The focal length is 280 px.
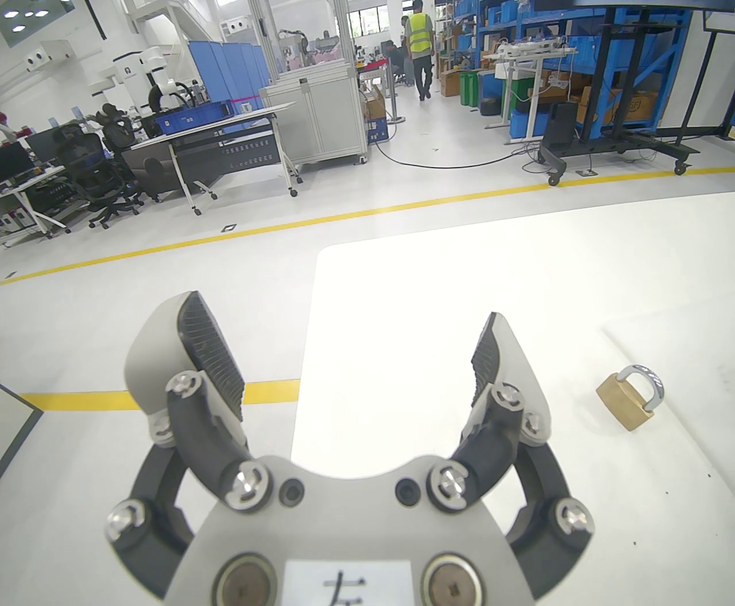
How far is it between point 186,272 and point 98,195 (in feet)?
7.860

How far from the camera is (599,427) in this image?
243 mm

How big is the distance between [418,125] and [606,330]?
4221mm

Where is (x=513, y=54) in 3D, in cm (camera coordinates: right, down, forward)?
(137.7, -218.3, 223.9)

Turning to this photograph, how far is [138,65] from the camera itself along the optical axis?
2723 millimetres

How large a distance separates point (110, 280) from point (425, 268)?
2655mm

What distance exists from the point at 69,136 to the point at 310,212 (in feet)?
9.795

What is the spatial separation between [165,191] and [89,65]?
11.286ft

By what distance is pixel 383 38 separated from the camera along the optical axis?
5.266 meters

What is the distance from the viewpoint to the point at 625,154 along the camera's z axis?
2082 mm

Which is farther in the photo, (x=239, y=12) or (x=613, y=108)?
(x=239, y=12)

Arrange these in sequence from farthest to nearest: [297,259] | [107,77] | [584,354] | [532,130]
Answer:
[107,77] > [532,130] > [297,259] > [584,354]

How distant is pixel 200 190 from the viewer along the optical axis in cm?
326.5

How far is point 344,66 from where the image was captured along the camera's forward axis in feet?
7.909

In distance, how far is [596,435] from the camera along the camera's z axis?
0.787ft

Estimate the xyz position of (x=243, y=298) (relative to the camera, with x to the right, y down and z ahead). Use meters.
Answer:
(-0.677, -0.028, 1.637)

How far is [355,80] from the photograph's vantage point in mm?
2489

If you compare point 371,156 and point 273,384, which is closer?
point 273,384

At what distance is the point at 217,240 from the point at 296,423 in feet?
7.595

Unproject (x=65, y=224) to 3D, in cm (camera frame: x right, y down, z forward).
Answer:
(-407.1, -109.9, 355.2)

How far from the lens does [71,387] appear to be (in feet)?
4.449

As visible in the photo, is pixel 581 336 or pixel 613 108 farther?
pixel 613 108

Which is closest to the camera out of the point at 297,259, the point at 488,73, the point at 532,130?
the point at 297,259
